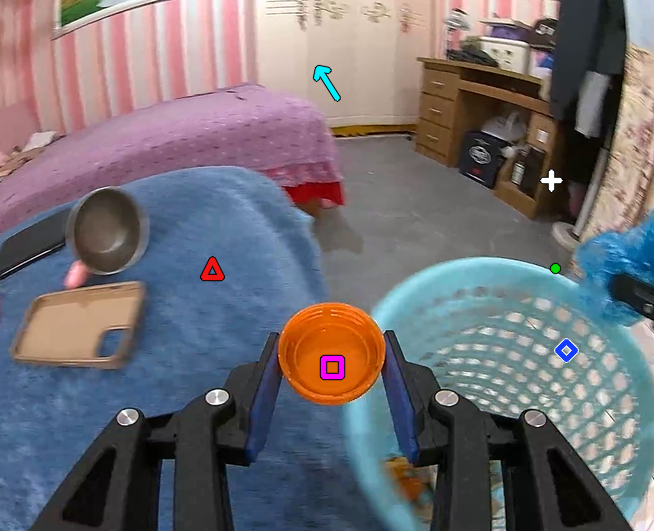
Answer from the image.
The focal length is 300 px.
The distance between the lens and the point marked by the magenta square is 10.3 cm.
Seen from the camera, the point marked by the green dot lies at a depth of 101.2 cm.
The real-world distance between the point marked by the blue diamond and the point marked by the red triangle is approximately 33.2 cm.
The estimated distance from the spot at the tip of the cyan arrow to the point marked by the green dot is 208.7 cm.
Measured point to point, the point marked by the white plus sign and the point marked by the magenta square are 165.4 cm apart.
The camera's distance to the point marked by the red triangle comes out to 23.2 cm.
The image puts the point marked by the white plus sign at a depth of 120.6 cm.
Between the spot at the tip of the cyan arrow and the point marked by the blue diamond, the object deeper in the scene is the spot at the tip of the cyan arrow.
